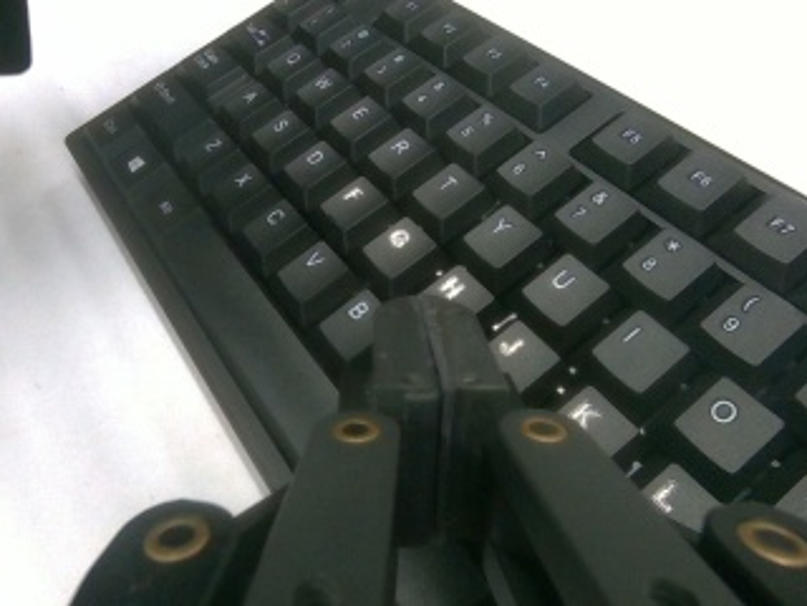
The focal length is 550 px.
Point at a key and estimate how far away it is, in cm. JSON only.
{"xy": [503, 246], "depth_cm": 12.3}
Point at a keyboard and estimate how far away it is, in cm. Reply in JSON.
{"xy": [369, 157], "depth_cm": 14.5}
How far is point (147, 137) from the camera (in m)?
0.173
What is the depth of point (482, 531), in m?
0.075
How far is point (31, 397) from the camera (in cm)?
15.3
